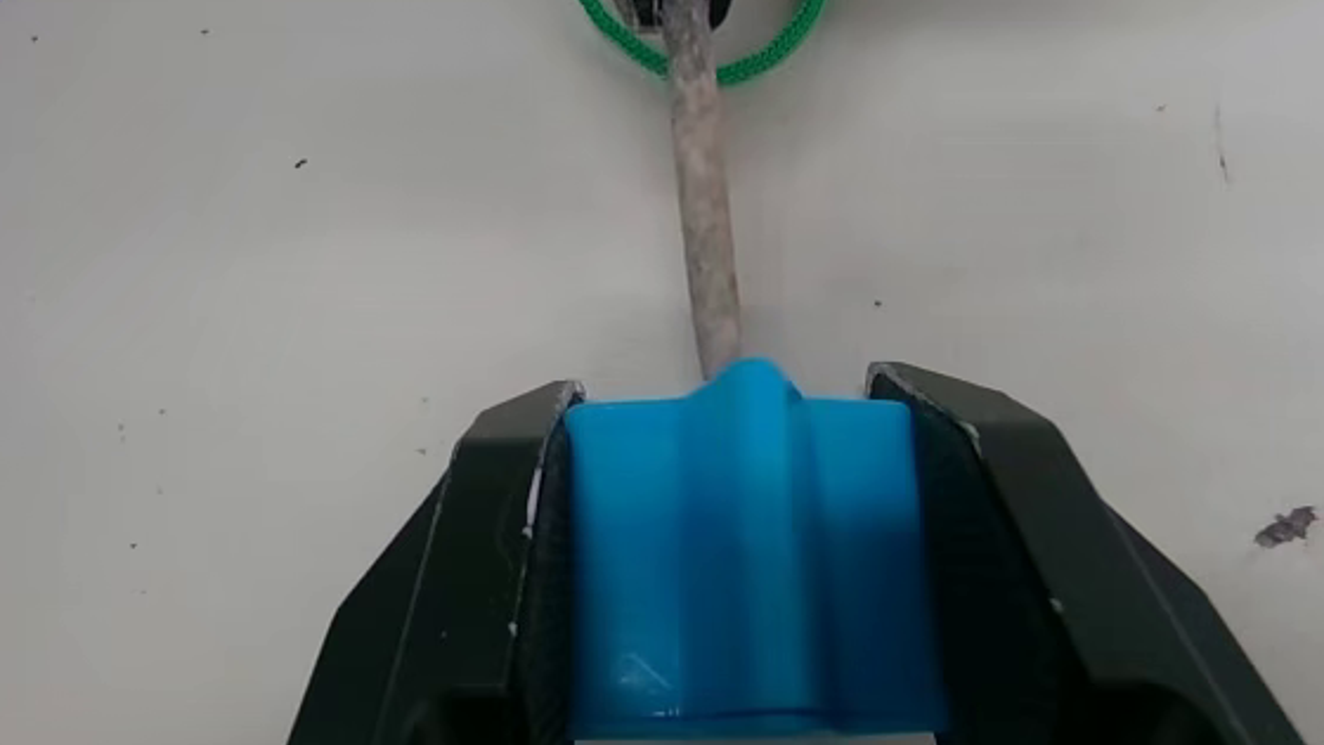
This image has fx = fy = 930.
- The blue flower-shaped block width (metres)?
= 0.030
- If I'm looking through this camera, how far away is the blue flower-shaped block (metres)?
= 0.073
